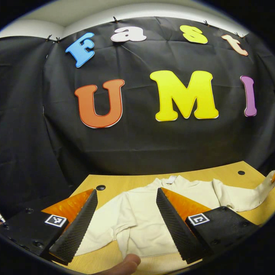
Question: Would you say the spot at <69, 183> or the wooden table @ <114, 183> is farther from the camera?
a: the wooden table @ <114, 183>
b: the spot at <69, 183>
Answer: b

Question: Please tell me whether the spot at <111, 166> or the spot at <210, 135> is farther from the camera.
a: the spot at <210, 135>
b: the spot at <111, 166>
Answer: b

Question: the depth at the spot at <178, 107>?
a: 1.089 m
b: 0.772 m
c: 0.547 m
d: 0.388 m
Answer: c

